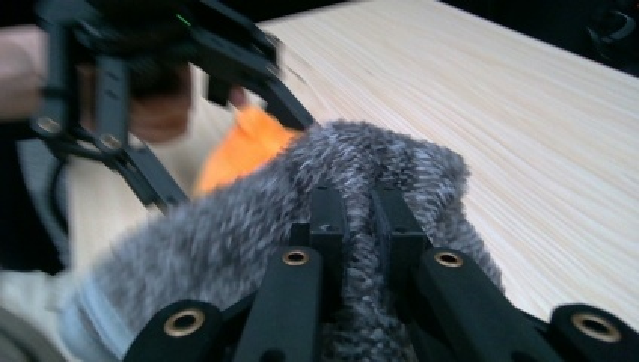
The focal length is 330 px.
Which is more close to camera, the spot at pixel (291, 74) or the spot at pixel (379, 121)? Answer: spot at pixel (379, 121)
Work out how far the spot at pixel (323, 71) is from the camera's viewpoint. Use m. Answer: 0.422
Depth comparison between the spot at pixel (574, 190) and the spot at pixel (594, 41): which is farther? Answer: spot at pixel (594, 41)
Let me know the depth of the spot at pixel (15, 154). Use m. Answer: 0.357
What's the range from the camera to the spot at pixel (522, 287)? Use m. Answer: 0.213
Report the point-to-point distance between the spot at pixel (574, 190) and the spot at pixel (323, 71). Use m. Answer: 0.297
